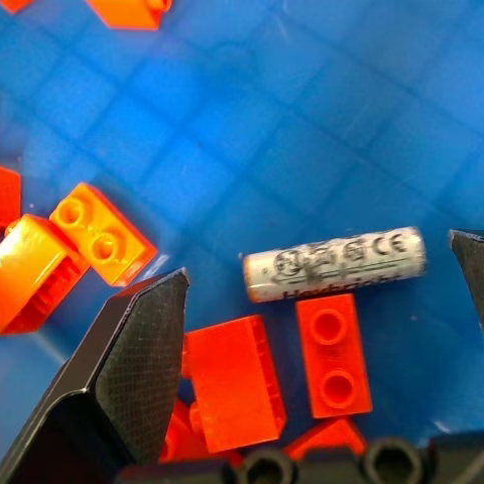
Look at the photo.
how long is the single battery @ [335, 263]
2.0 in.
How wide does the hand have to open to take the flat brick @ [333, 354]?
0.6 in.
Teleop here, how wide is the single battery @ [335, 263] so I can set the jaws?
0.6 in.
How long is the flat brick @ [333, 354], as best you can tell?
1.3 in.
